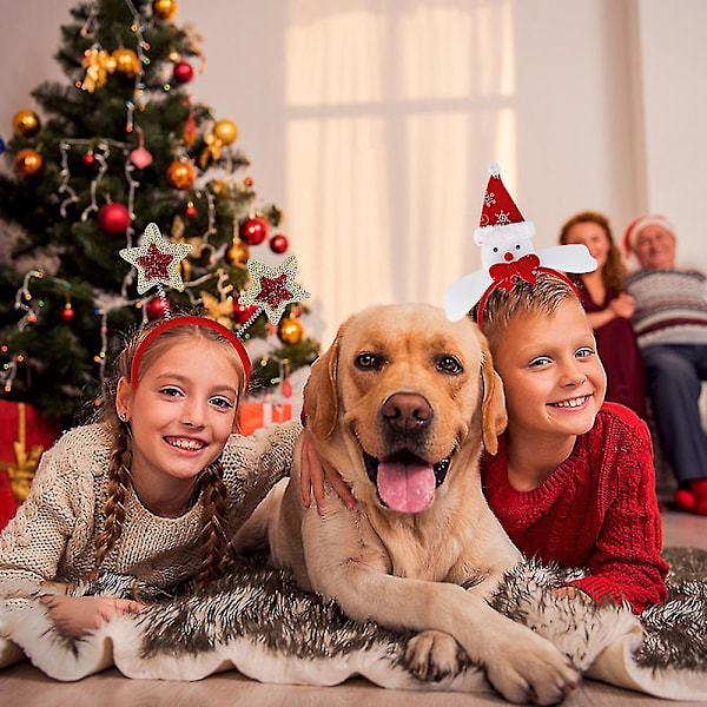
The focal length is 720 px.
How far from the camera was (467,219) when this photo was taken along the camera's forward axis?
5477 mm

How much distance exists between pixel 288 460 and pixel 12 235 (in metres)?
3.05

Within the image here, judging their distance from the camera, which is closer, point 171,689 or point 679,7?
point 171,689

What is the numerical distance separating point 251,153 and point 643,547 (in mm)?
4624

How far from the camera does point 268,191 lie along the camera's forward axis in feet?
18.1

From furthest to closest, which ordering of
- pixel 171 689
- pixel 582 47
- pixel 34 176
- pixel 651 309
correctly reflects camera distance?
pixel 582 47 > pixel 651 309 > pixel 34 176 > pixel 171 689

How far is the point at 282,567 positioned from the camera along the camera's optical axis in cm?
184

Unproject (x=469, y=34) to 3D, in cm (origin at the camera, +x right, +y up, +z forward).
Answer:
(90, 247, 555)

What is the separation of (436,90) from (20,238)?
3354mm

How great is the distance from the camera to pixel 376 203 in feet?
18.1

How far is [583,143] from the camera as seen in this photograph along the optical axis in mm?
5418

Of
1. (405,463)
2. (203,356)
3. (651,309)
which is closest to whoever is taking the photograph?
(405,463)

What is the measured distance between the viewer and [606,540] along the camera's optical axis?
65.0 inches

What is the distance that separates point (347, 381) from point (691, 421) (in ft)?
10.7

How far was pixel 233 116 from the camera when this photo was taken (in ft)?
18.2

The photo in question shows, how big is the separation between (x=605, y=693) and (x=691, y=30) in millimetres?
5232

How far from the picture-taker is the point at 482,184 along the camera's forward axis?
18.0 ft

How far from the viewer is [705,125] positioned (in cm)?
504

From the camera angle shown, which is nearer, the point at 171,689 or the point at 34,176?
the point at 171,689

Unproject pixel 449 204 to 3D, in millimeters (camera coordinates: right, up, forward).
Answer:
(735, 1141, 5488)

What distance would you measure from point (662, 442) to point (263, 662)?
140 inches

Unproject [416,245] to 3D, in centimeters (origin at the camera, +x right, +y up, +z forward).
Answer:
(48, 83, 549)
